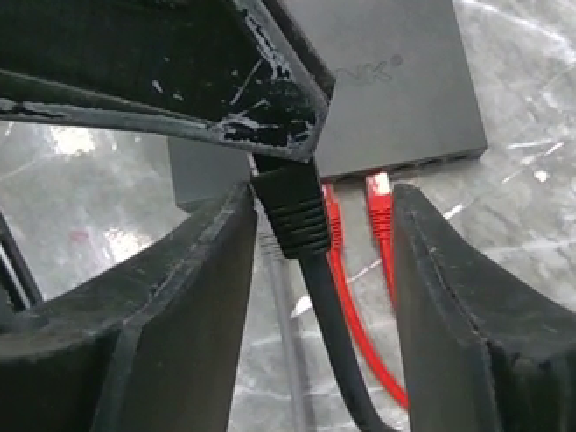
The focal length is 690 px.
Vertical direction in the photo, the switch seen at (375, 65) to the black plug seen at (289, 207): down.
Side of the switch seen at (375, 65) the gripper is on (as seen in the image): left
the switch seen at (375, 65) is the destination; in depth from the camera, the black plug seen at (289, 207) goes farther
